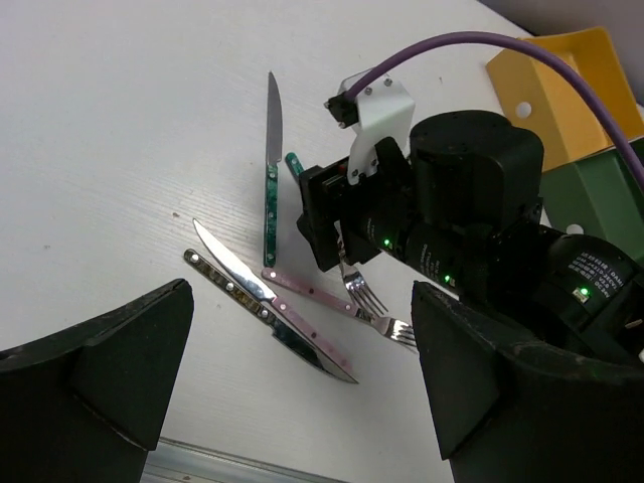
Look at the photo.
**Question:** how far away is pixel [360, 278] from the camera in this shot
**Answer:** 46.3 cm from the camera.

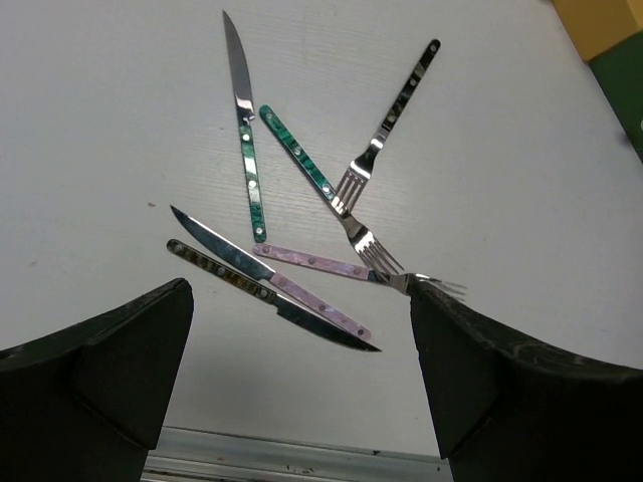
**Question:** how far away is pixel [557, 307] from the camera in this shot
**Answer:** 42.6 cm from the camera.

